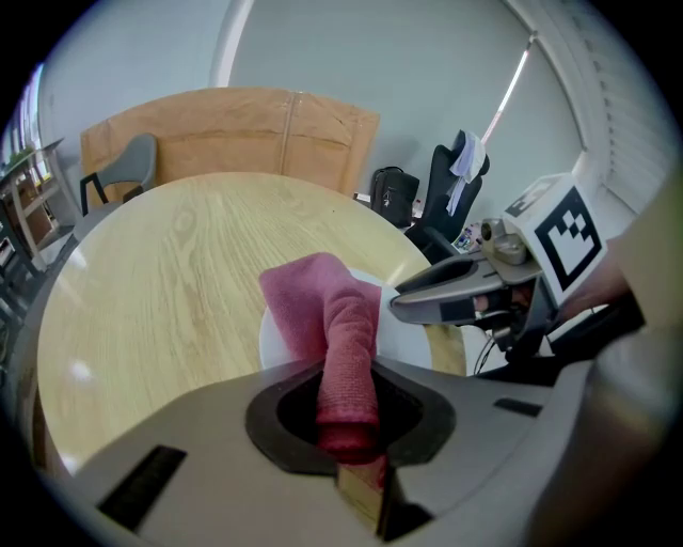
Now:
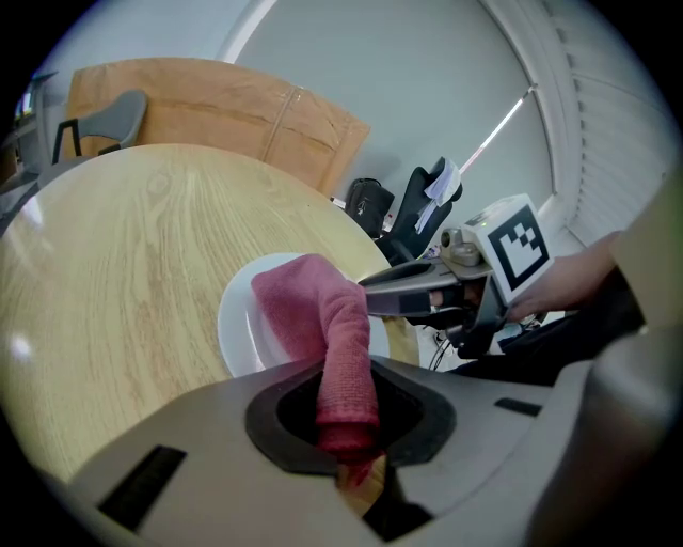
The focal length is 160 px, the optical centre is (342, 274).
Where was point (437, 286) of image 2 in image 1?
[481, 291]
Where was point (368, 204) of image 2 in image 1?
[394, 193]
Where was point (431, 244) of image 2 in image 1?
[467, 224]
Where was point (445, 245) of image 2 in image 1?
[486, 238]
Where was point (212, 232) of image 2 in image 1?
[244, 260]
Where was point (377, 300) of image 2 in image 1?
[416, 309]
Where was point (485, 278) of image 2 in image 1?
[534, 280]
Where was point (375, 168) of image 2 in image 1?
[393, 154]
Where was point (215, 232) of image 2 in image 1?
[246, 260]
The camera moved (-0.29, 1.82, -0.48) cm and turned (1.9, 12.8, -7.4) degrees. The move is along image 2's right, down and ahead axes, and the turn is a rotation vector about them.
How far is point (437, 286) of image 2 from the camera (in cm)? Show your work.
In image 1: (481, 291)
Lens distortion: too large to triangulate
Estimated depth ≈ 12.9 cm
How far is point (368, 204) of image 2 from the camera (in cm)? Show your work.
In image 1: (394, 193)
Lens distortion: small
With the camera's turn undone = (394, 193) rotated by (-1.9, -12.8, 7.4) degrees = (365, 208)
Shift in y = 208 - 204 = 4 px, too small to triangulate
Estimated depth ≈ 113.2 cm
